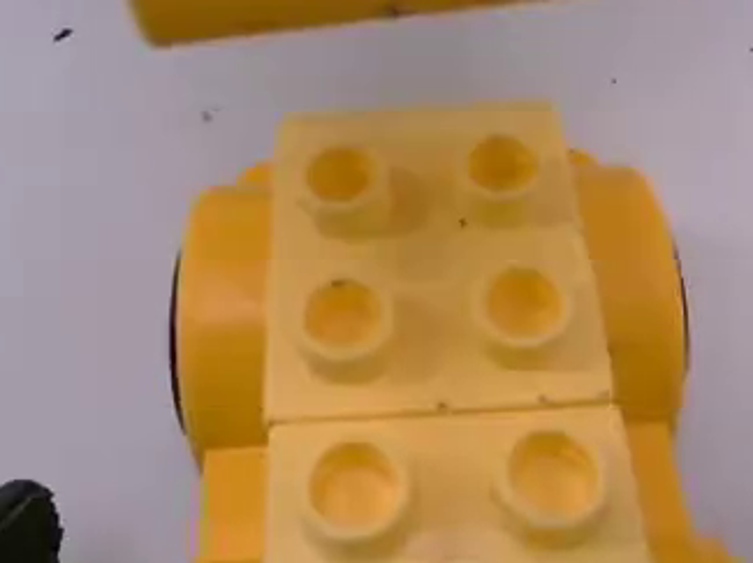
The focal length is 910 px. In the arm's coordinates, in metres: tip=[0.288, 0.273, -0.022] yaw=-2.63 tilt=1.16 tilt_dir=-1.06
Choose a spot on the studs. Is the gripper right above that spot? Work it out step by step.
Studs: pixel (346, 316)
Spot straight below the gripper: (440, 529)
Offset right in the image ≈ -0.009 m
Offset up in the image ≈ 0.013 m
Image right, in the arm's axes = (cos(yaw), sin(yaw)) = (cos(-2.63), sin(-2.63)) = (-0.872, -0.490)
Image up, in the arm's axes = (-sin(yaw), cos(yaw)) = (0.490, -0.872)
Move = offset right × image right + offset up × image up = -0.009 × (-0.872, -0.490) + 0.013 × (0.490, -0.872) = (0.014, -0.007) m
New position = tip + move = (0.288, 0.273) + (0.014, -0.007) = (0.302, 0.266) m
Length of the move = √(0.014² + (-0.007)²) = 0.016 m
Lined up (within 0.02 m)? 0.016 < 0.02, so yes
